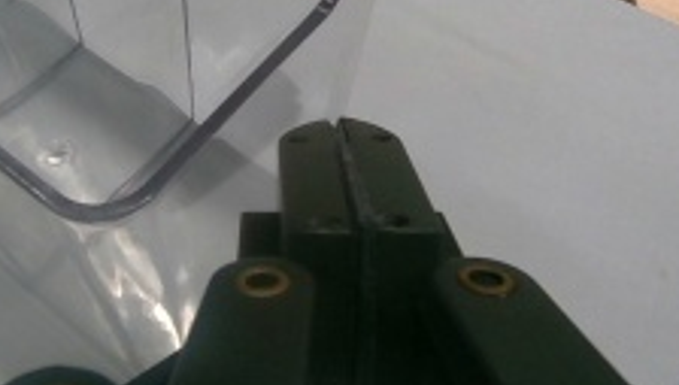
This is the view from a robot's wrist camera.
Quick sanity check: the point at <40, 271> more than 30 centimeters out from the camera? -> no
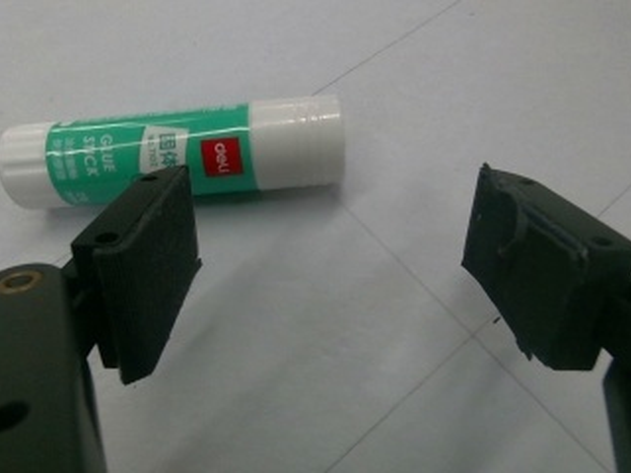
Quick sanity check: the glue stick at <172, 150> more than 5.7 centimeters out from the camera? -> yes
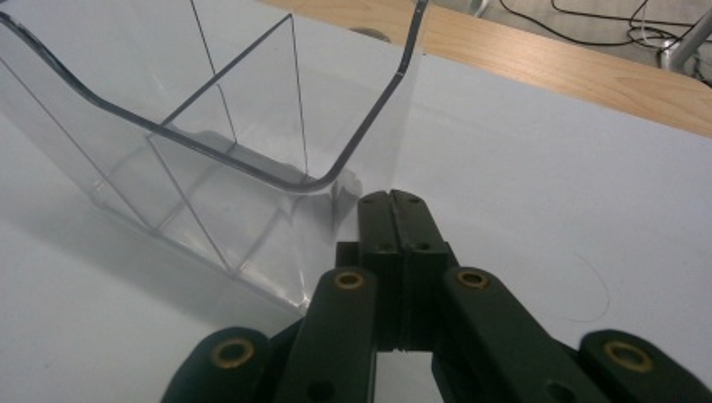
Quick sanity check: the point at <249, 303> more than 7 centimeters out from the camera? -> yes
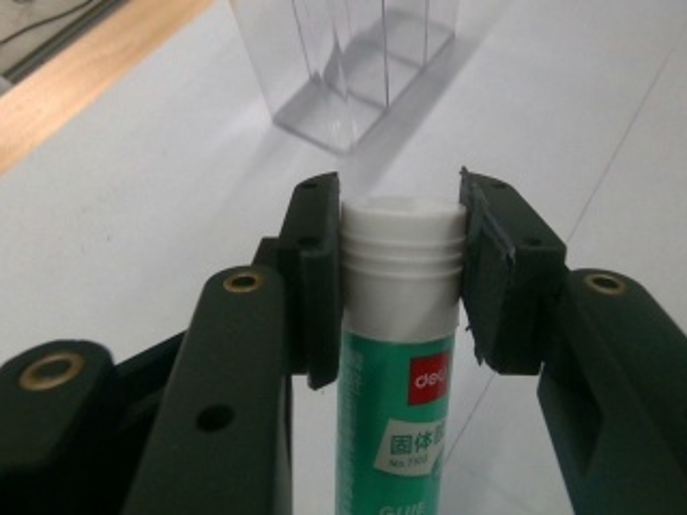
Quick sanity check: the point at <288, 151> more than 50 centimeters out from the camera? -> no
